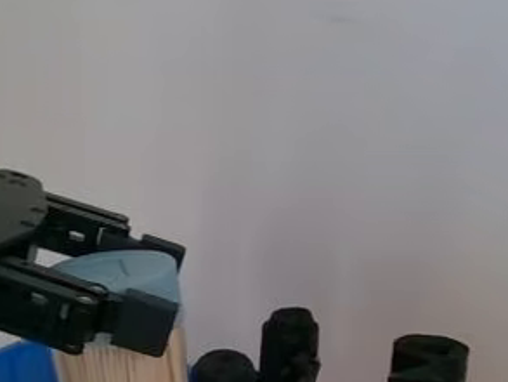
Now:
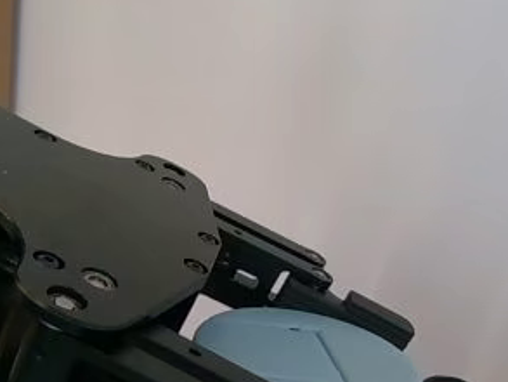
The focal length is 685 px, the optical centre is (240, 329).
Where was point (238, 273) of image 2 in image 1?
[71, 233]
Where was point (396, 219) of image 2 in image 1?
[255, 196]
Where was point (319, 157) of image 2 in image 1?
[186, 155]
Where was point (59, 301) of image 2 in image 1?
out of view
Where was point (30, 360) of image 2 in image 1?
out of view
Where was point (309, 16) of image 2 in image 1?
[156, 39]
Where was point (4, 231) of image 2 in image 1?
out of view
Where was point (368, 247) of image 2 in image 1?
[238, 223]
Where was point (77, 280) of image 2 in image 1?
out of view
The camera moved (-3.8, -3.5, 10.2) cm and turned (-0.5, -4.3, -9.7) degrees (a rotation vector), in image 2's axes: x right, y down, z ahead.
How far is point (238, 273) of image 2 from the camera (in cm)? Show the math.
In image 1: (71, 233)
Lens distortion: small
Corrected for the turn = (71, 233) rotated by (0.5, 4.3, 9.7) degrees = (143, 206)
Disparity in x = 143 - 238 = -95 px
Pixels from centre = 143 - 240 = -97 px
Depth = (focal length * move right - pixels from centre * move ahead) / disparity = (685 * (-3.8) - (-97) * 10.2) / (-95) = (-2603 - (-989.4)) / (-95) = -1613.6 / (-95) = 17.0 cm
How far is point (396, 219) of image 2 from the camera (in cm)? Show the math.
In image 1: (255, 196)
Lens distortion: small
Corrected for the turn = (255, 196) rotated by (0.5, 4.3, 9.7) degrees = (329, 198)
Disparity in x = 329 - 396 = -67 px
Pixels from centre = 329 - 240 = 89 px
Depth = (focal length * move right - pixels from centre * move ahead) / disparity = (685 * (-3.8) - 89 * 10.2) / (-67) = (-2603 - 907.8) / (-67) = -3510.8 / (-67) = 52.4 cm
